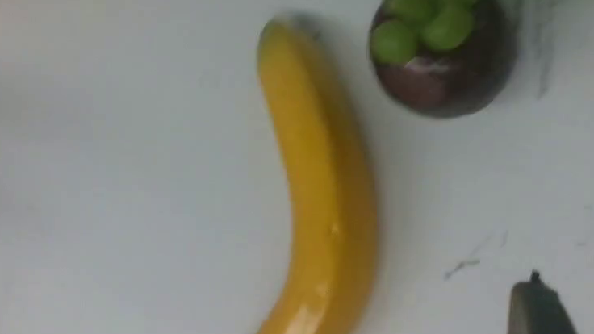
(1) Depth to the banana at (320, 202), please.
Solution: 0.325 m.
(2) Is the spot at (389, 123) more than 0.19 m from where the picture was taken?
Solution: Yes.
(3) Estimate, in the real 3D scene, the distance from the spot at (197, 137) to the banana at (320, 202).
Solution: 0.107 m.
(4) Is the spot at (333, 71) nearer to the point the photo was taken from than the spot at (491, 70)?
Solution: No.
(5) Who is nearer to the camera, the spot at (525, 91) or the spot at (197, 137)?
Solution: The spot at (525, 91).
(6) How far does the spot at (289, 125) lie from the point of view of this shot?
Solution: 0.341 m.
